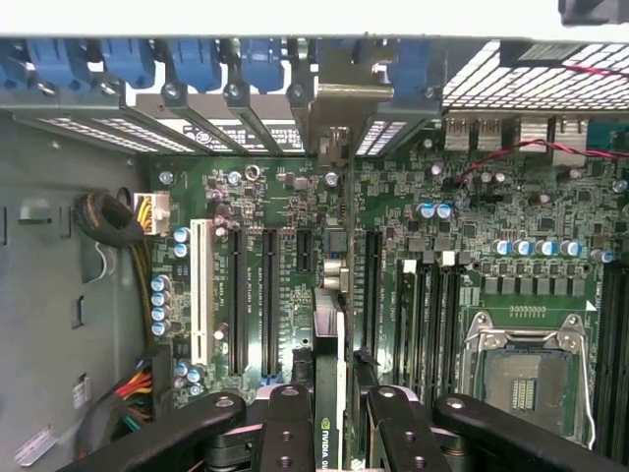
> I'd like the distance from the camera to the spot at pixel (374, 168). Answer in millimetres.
230
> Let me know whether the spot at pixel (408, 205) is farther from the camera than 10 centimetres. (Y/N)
Y
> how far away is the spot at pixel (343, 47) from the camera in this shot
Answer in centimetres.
11.0
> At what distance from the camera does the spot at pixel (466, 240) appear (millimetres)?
231
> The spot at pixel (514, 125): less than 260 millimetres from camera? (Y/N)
Y
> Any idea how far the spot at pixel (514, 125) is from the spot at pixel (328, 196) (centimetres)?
10.7
